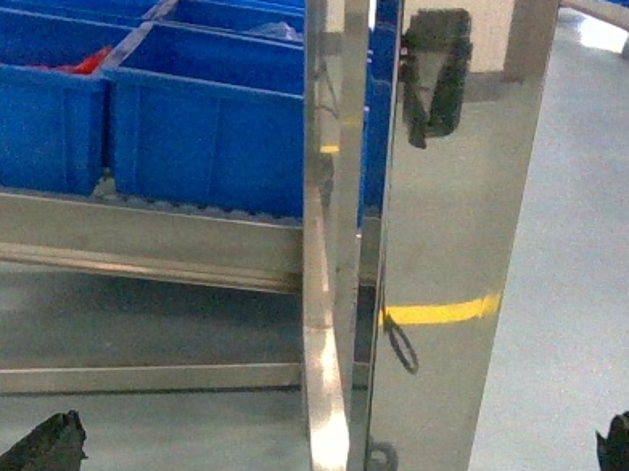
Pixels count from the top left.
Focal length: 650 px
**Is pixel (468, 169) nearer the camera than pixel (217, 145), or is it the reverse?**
Pixel (468, 169) is nearer.

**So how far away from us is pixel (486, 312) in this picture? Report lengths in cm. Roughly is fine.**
20 cm, roughly.

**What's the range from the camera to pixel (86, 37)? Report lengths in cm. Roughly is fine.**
It's roughly 108 cm from the lens.

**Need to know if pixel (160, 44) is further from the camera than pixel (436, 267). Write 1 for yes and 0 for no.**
1

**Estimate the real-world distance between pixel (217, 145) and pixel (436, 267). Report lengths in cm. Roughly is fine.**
approx 70 cm

